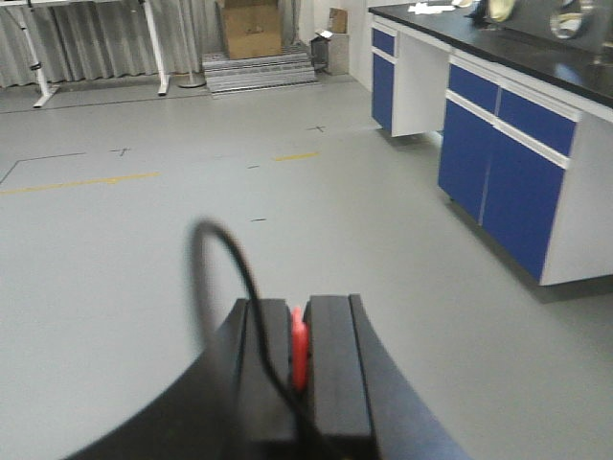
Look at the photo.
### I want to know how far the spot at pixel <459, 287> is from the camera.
Approx. 1.69 m.

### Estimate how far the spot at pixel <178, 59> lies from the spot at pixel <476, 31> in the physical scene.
Approx. 3.33 m.

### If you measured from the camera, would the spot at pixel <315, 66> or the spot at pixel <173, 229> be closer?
The spot at pixel <173, 229>.

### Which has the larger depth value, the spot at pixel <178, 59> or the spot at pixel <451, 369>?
The spot at pixel <178, 59>.

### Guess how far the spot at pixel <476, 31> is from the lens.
Approx. 1.93 m.

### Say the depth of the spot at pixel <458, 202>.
Approx. 2.03 m.

